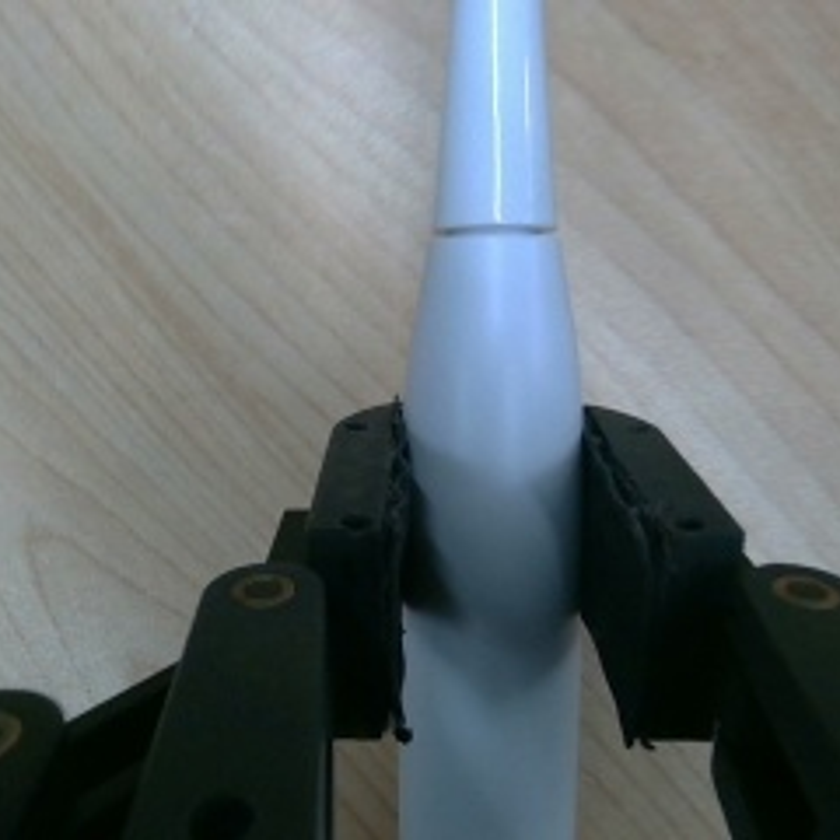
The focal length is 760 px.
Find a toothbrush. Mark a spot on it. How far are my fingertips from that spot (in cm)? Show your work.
Where the fingertips would meet: pixel (485, 477), depth: about 11.2 cm
Toothbrush: pixel (491, 372), depth: about 8.9 cm
Forward = object depth - fingertip depth = 8.9 - 11.2 = -2.3 cm
Right of the fingertips: about -0.1 cm
Down from the fingertips: about -1.4 cm
Straight-line distance = sqrt(forward^2 + right^2 + down^2) = sqrt((-2.3)^2 + (-0.1)^2 + (-1.4)^2) = 2.7 cm
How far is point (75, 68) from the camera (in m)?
0.125
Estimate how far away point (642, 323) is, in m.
0.125
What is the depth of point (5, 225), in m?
0.127
